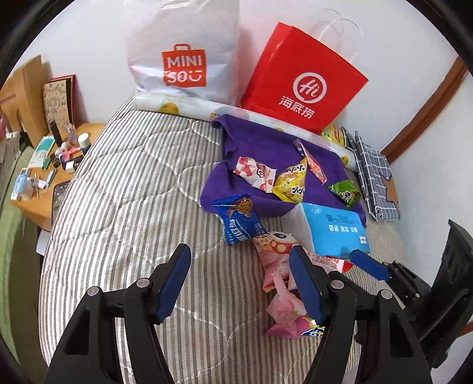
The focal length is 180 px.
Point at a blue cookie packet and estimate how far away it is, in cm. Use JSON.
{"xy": [238, 220], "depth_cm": 22.7}
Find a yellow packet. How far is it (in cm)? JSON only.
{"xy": [291, 181], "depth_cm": 28.5}
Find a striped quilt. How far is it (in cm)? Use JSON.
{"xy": [127, 189], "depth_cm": 22.3}
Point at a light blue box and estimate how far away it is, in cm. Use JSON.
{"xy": [334, 230], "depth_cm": 24.0}
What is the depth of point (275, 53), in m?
0.284
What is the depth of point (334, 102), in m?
0.367
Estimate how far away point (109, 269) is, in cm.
15.8
